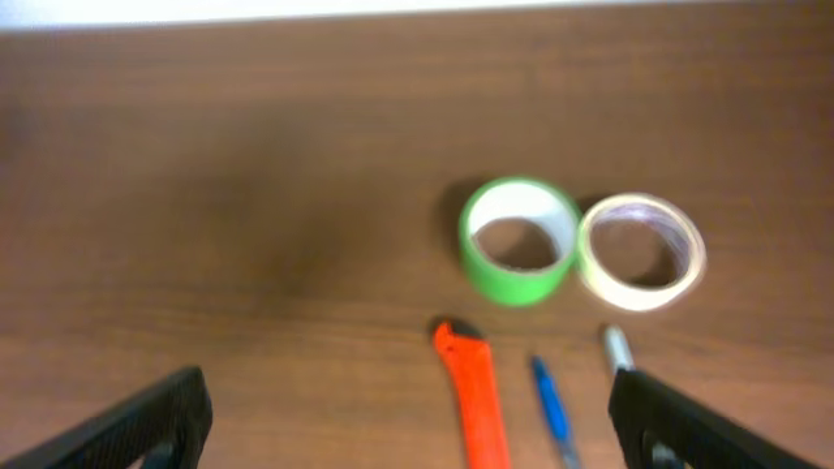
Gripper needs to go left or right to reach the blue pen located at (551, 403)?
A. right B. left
A.
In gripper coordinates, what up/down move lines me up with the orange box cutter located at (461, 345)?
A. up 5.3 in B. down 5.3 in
B.
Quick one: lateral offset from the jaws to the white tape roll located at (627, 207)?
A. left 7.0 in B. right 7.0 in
B.
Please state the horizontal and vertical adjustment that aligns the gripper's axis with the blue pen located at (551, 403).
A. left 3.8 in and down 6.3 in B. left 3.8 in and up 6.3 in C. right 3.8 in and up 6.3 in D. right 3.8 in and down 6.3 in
D.
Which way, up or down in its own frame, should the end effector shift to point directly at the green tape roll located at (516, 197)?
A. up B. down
B.
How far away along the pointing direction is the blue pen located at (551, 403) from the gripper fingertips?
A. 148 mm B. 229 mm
A.
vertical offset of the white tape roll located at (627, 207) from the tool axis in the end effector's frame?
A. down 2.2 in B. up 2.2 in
A.
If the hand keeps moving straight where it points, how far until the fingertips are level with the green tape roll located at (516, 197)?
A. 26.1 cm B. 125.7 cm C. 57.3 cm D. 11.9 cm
A.
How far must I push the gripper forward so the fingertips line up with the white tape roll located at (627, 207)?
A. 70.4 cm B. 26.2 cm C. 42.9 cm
B.
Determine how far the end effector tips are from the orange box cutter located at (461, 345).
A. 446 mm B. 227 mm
B.
